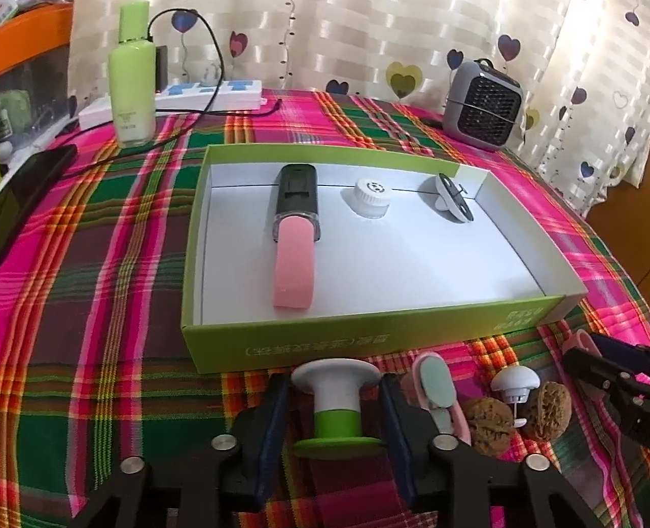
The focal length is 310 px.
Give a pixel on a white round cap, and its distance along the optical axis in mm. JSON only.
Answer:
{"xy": [367, 197], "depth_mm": 205}

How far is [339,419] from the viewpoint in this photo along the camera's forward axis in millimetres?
94

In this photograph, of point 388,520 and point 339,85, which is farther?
point 339,85

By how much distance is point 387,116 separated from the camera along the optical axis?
1.398 ft

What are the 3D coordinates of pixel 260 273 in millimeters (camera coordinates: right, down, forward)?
(-34, 5, 164)

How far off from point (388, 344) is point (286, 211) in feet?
0.298

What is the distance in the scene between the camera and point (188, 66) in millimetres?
427

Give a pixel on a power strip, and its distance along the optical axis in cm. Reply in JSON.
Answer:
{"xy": [212, 93], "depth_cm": 32.7}

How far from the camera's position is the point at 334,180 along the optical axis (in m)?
0.231

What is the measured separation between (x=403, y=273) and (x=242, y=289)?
9.4 centimetres

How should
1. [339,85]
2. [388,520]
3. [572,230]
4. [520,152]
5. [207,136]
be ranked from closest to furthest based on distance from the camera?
[388,520]
[207,136]
[572,230]
[339,85]
[520,152]

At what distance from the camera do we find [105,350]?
117 mm

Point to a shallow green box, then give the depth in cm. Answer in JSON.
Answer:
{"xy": [212, 223], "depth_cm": 18.6}

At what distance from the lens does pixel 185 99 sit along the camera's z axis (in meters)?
0.319

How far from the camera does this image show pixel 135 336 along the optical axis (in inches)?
4.90

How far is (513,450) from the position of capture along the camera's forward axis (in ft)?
0.367

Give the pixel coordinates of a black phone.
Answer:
(14,208)

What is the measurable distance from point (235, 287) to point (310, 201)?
66 millimetres

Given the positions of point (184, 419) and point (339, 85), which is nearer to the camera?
point (184, 419)

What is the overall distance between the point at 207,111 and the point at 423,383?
0.375 meters

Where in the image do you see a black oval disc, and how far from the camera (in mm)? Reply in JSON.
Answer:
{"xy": [453, 197], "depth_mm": 220}

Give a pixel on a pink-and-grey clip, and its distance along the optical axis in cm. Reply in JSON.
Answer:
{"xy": [435, 390], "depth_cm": 11.0}

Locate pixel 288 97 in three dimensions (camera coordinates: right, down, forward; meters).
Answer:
(-0.055, -0.253, 0.420)
